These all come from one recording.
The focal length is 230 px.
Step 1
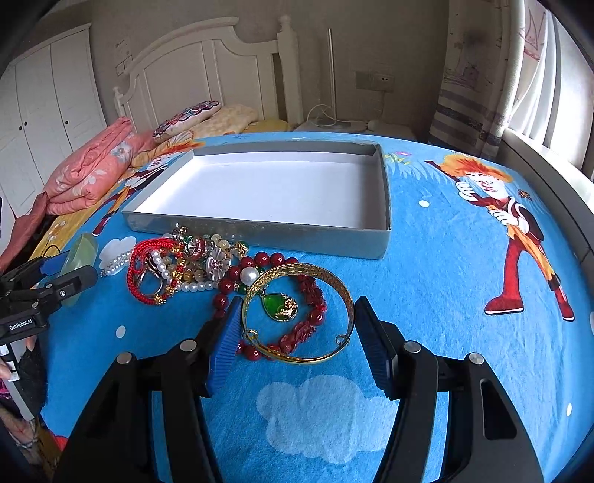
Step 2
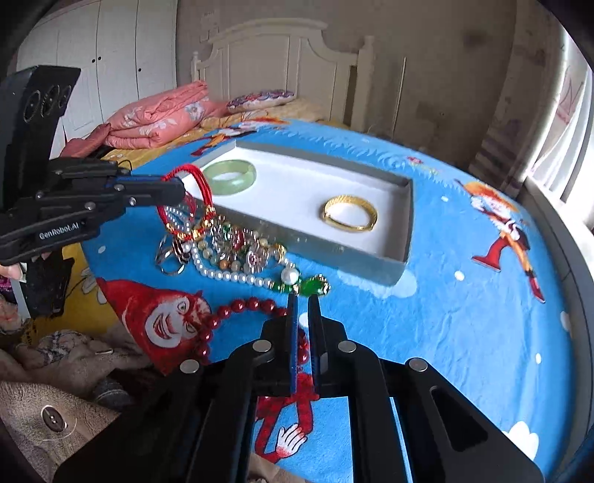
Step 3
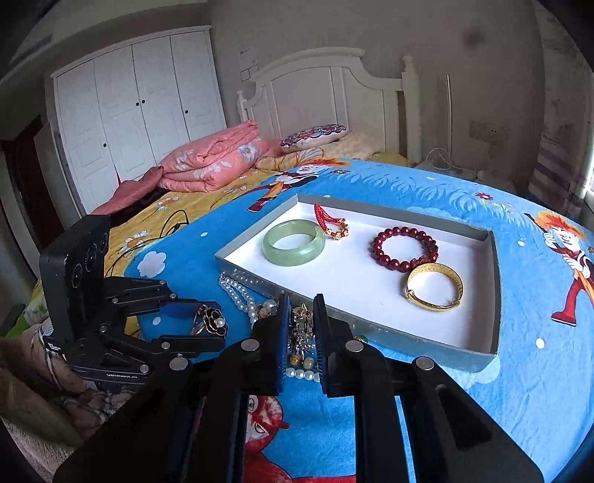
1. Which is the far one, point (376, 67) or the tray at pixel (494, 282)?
point (376, 67)
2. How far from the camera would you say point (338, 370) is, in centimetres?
7.0
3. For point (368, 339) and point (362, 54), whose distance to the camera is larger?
point (362, 54)
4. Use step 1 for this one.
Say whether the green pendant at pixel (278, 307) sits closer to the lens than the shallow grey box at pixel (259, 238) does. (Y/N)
Y
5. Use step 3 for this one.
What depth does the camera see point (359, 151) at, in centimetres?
103.5
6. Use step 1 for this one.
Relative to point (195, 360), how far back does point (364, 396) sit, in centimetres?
4.2
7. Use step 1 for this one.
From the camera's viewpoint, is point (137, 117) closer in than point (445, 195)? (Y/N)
N
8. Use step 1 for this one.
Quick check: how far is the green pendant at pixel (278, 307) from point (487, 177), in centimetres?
37.3
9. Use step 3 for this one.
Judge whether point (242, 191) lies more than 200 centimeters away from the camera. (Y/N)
N
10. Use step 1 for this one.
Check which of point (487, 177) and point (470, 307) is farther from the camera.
point (487, 177)
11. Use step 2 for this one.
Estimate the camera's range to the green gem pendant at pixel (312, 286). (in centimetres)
18.2
